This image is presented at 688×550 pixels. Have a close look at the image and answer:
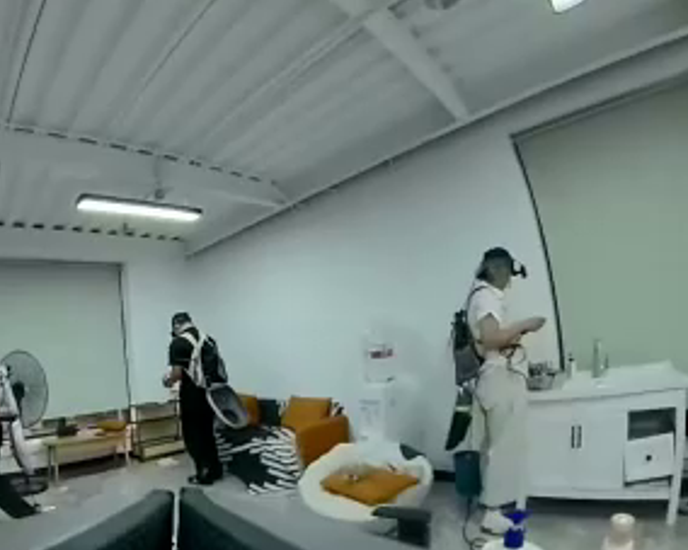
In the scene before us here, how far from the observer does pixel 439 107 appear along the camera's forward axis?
3073 millimetres

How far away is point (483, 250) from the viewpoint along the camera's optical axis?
3.06 meters

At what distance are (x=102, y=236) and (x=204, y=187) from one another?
6.511 feet

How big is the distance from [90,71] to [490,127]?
2.95 m

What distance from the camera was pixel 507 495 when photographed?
2159mm

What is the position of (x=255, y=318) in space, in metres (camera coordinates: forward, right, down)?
(4.163, -0.993, 0.502)

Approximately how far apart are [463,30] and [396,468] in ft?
9.32

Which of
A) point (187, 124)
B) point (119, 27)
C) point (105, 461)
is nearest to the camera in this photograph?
point (119, 27)

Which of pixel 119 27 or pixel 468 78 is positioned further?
pixel 468 78

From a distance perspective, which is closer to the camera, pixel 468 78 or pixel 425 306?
pixel 468 78

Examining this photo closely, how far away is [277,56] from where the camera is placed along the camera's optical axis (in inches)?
82.46

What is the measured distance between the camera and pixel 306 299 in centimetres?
384.8

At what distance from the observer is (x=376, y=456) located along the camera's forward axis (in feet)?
8.59

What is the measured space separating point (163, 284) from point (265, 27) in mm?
3750

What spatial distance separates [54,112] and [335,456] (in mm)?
3248

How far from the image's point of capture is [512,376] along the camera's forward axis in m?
2.23

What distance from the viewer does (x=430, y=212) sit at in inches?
129.92

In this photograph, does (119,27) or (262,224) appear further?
(262,224)

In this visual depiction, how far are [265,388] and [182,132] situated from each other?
2852 mm

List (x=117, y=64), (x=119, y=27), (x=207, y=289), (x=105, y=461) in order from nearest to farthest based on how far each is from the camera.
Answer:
1. (x=119, y=27)
2. (x=117, y=64)
3. (x=105, y=461)
4. (x=207, y=289)

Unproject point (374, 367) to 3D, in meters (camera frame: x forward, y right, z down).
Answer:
(3.134, 0.272, 0.755)

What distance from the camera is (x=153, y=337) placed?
4.29 metres

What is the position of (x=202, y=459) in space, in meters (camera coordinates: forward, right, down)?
(2.952, -1.200, 1.719)
